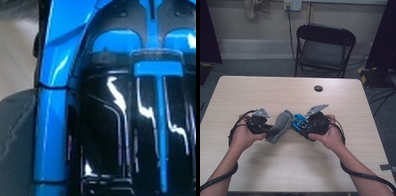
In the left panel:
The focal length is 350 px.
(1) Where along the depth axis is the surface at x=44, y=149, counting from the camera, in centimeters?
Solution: 7.9 centimeters
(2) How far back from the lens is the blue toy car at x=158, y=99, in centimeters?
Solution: 7.8 centimeters
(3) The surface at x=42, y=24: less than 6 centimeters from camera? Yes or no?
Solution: No
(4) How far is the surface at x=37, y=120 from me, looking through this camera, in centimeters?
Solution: 8.1 centimeters
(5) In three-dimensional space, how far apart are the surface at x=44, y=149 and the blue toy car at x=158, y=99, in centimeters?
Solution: 2.7 centimeters
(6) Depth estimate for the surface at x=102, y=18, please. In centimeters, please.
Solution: 8.9 centimeters
